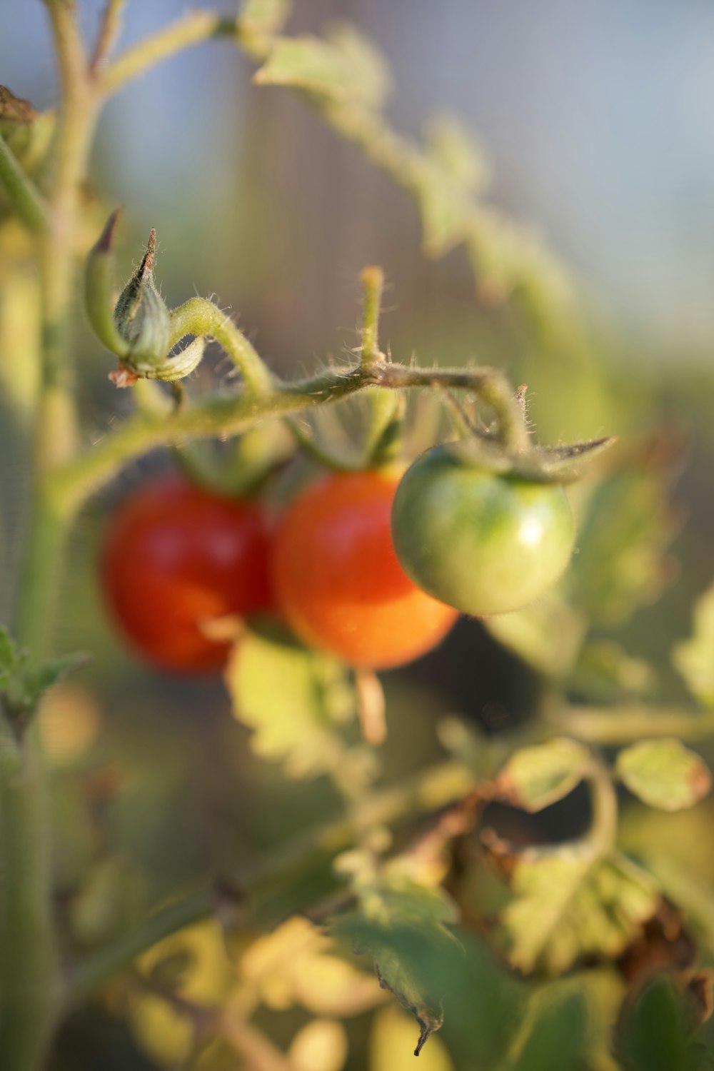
> Compute the real length of the ripe tomato at (351, 575). In millimetres, please. No need to be exact.
28 millimeters
> In this image, is the green tomato at (480, 533) narrower than 33 millimeters? Return a boolean.
True
> I need the actual distance from the hairy stem at (248, 415) to the green tomato at (480, 533), not the on-screen one. In millimetres, please. No need to be exact.
35 millimeters
> Work out which of the green tomato at (480, 533) and the tomato cluster at (333, 560) is closer to the camera.
The green tomato
> what length is the tomato cluster at (333, 560)
In millimetres, please. No need to be exact.
65 millimeters
